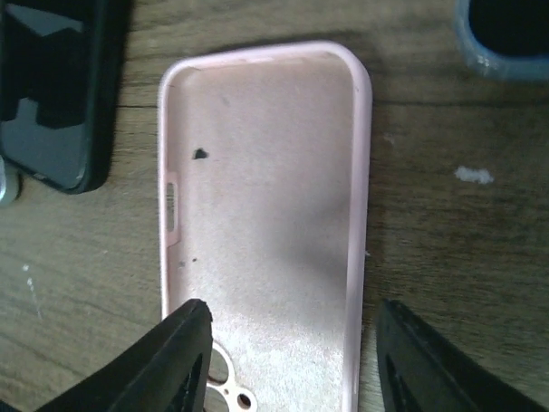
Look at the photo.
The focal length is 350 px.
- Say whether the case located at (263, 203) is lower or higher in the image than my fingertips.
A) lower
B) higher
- B
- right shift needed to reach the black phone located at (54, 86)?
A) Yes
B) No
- B
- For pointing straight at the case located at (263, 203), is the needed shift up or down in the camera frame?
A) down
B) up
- B
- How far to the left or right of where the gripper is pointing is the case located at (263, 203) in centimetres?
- Left: 1.1 cm
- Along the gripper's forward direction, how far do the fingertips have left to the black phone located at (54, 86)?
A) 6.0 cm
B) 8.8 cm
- B
